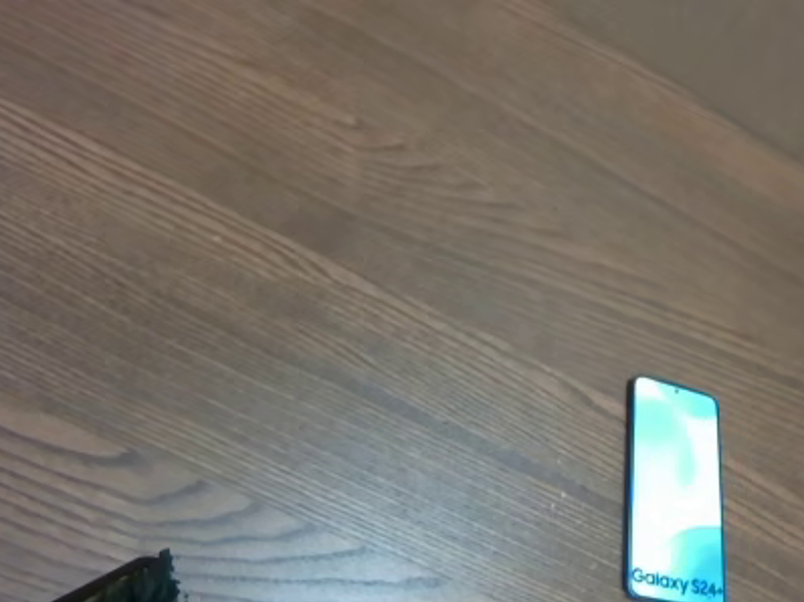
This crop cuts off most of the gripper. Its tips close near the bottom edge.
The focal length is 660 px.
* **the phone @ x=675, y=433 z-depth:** 47.3 centimetres
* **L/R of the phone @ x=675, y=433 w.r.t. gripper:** right
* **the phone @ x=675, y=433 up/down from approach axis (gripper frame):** 18.1 centimetres down
